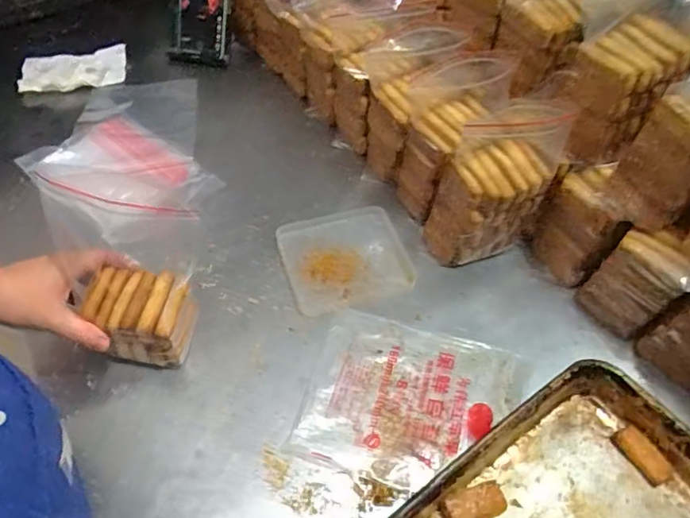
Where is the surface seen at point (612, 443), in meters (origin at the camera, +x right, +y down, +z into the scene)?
(0.262, 0.181, 0.527)

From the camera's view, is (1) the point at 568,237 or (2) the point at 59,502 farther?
(1) the point at 568,237

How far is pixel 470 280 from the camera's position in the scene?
26.34 inches

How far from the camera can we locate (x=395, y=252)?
0.668 meters

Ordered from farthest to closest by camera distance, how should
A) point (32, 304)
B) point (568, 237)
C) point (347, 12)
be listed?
point (347, 12), point (568, 237), point (32, 304)

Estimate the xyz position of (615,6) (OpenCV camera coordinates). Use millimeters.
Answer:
(267, -248, 529)

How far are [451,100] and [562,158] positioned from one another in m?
0.148

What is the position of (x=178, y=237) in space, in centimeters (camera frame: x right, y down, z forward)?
(-20.6, -2.7, 66.4)

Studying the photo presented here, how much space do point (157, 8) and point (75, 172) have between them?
15.22 inches

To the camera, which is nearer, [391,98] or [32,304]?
[32,304]

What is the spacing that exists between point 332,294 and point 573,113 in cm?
32.4

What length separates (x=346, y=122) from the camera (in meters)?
0.782

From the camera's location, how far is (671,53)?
0.504 meters

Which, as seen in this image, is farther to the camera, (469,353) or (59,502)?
(469,353)

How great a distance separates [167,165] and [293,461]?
41.4cm

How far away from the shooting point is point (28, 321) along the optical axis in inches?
19.53

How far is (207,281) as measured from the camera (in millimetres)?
632

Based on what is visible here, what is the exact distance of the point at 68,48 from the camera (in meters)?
0.915

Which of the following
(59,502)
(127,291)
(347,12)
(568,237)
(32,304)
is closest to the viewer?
(59,502)

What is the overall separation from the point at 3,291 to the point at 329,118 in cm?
50.0

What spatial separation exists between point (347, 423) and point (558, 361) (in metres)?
0.237

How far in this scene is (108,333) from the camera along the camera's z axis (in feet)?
1.721

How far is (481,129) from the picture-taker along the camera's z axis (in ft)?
1.860
